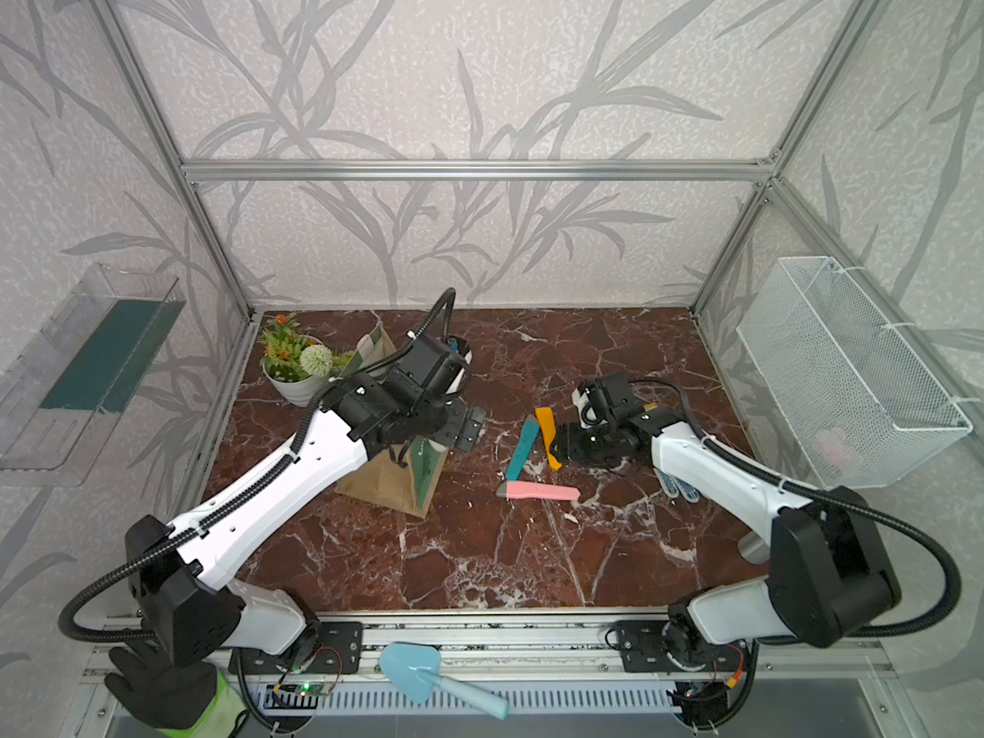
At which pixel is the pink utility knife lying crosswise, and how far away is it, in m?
(508, 488), 0.912 m
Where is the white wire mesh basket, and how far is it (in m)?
(859, 398), 0.644 m
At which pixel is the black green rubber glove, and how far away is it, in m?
(225, 712), 0.696 m
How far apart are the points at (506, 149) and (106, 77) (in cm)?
69.9
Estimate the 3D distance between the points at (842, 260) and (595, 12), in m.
0.579
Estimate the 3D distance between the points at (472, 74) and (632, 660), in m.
1.007
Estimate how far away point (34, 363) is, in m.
0.650
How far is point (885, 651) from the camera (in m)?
0.749
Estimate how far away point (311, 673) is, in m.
0.725
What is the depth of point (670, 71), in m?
0.846
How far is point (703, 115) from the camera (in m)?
0.903
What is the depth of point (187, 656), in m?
0.426
